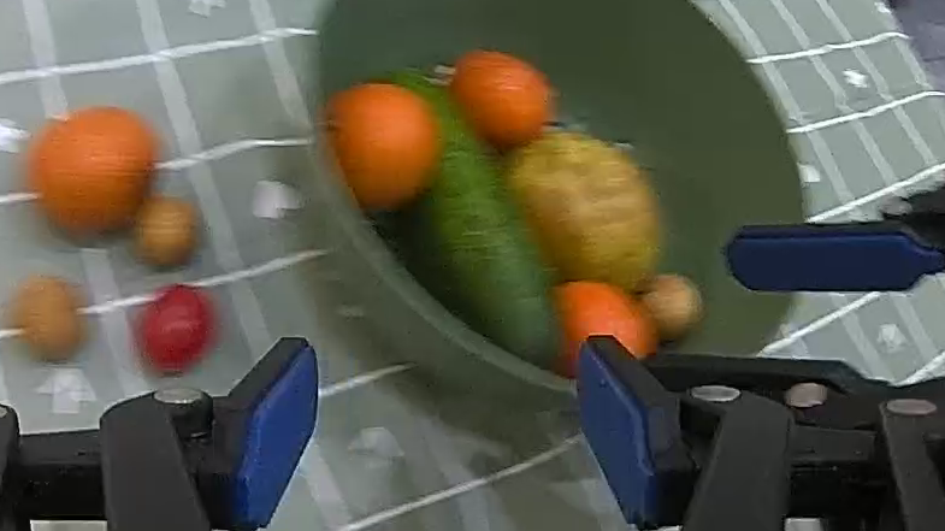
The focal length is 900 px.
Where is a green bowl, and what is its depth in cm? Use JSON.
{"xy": [696, 75], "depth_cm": 36.6}
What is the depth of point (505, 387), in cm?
25.6
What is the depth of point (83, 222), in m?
0.277
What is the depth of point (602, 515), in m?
0.307
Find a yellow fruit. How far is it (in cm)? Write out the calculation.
Pixel: (588, 207)
Opposite edges: (548, 128), (636, 294)
Span in pixels = √((636 - 548)² + (294 - 128)²) = 188 px
True span ≈ 6.9 cm
Distance = focal length × true span / span in pixels = 900 × 6.9 / 188 = 33.0 cm
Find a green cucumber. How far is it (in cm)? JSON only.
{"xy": [479, 231], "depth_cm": 28.2}
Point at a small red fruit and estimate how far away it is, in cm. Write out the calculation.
Pixel: (175, 328)
Opposite edges: (150, 298), (201, 358)
Span in pixels = √((201 - 150)² + (358 - 298)²) = 79 px
True span ≈ 2.5 cm
Distance = focal length × true span / span in pixels = 900 × 2.5 / 79 = 28.5 cm
